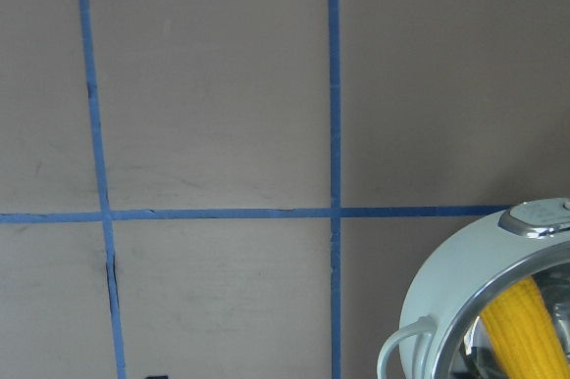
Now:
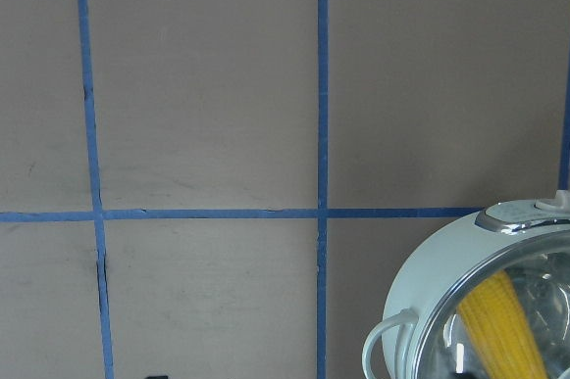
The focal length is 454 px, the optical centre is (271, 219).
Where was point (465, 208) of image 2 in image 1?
[489, 206]
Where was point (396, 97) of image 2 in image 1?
[414, 89]
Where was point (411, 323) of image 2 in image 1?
[429, 333]
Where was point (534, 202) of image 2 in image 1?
[563, 202]
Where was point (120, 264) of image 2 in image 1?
[129, 266]
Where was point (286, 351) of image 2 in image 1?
[300, 354]
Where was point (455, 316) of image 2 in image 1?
[477, 324]
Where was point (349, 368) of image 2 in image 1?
[365, 372]
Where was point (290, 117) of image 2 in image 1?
[301, 111]
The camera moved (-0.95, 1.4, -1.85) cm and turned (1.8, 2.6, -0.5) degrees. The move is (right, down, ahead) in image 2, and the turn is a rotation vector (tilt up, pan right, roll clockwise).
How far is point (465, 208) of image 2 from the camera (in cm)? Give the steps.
In image 1: (489, 206)
Lens distortion: small
Corrected for the turn = (489, 206) rotated by (-1.8, -2.6, 0.5) degrees = (464, 222)
Shift in y = 222 - 208 = 14 px
Pixels from centre = 222 - 219 = 3 px
Depth = (focal length × move down - pixels from centre × move ahead) / shift = (454 × 1.4 - 3 × (-1.85)) / 14 = (635.6 - (-5.55)) / 14 = 641.15 / 14 = 45.8 cm
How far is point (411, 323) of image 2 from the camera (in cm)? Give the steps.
In image 1: (429, 333)
Lens distortion: small
Corrected for the turn = (429, 333) rotated by (-1.8, -2.6, 0.5) degrees = (406, 348)
Shift in y = 348 - 323 = 25 px
Pixels from centre = 348 - 219 = 129 px
Depth = (focal length × move down - pixels from centre × move ahead) / shift = (454 × 1.4 - 129 × (-1.85)) / 25 = (635.6 - (-238.65)) / 25 = 874.25 / 25 = 35.0 cm
